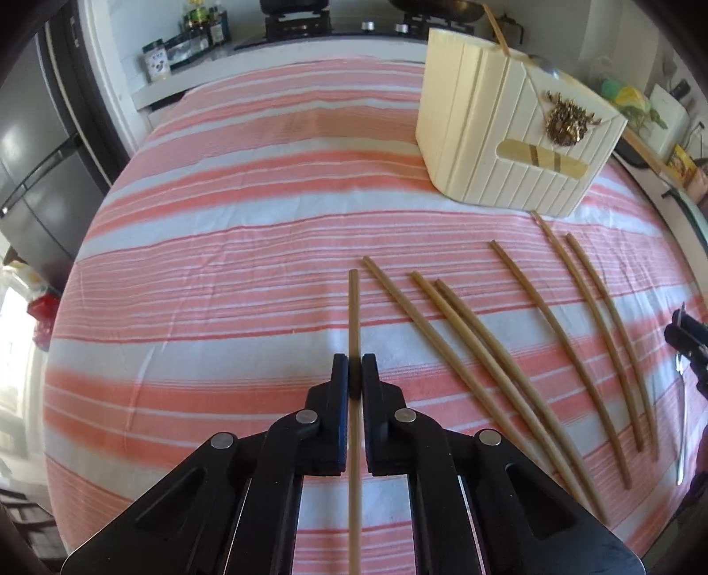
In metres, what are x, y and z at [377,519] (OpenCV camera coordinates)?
(0.012, 0.108, 0.096)

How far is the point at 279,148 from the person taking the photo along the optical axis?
22.8cm

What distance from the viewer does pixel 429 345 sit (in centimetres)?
14.1

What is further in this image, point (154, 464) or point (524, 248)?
point (524, 248)

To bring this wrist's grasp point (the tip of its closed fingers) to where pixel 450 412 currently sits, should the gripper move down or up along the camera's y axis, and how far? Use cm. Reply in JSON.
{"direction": "down", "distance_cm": 2.6}

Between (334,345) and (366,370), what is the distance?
41 millimetres

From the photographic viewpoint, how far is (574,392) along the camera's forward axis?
0.398 feet

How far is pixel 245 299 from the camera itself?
153 millimetres

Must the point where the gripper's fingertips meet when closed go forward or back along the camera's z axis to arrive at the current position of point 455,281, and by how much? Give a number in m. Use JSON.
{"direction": "forward", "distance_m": 0.030}

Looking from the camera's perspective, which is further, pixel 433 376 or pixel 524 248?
pixel 524 248

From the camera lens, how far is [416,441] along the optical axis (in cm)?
6.2

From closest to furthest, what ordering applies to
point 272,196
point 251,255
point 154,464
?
point 154,464 → point 251,255 → point 272,196

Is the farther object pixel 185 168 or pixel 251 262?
pixel 185 168

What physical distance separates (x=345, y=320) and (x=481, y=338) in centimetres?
7.9

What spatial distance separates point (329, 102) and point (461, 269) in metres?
0.272

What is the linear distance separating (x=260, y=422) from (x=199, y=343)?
0.191 feet

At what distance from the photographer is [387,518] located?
97 millimetres

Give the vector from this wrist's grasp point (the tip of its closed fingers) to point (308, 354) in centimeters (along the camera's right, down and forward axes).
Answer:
(-2.2, -0.3, 0.8)

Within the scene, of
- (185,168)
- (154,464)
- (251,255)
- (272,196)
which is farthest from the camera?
(185,168)

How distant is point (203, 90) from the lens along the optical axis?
372 millimetres

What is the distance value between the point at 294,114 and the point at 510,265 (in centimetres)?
27.9

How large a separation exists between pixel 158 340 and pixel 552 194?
314 millimetres

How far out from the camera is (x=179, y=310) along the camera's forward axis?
14.8 centimetres

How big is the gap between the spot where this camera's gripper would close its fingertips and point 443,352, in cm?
5.0

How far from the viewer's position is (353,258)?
167mm

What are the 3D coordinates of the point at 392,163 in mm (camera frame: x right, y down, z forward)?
(35, -111, 215)

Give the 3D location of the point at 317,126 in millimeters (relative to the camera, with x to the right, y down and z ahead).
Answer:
(-36, -175, 248)
